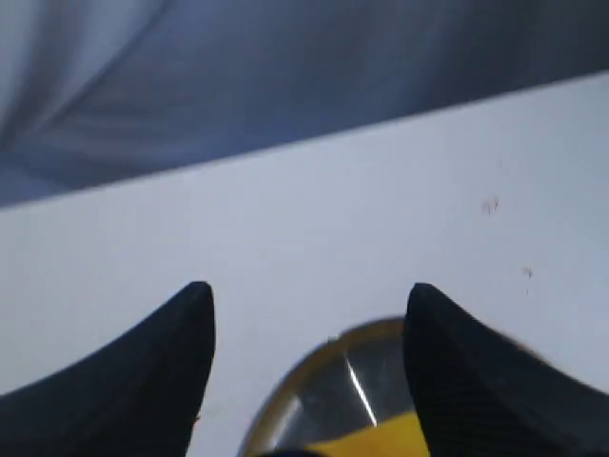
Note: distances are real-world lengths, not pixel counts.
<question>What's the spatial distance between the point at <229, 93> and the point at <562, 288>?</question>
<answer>45.6 centimeters.</answer>
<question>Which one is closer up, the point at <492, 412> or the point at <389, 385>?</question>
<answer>The point at <492, 412>.</answer>
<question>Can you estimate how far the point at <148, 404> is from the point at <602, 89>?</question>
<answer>53.1 centimeters.</answer>
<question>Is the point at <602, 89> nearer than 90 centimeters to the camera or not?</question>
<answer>Yes.</answer>
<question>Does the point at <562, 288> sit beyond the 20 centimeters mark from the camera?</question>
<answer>Yes.</answer>
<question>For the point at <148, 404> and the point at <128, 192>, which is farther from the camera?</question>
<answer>The point at <128, 192>.</answer>
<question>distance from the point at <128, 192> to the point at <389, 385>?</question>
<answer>40.9 centimeters.</answer>
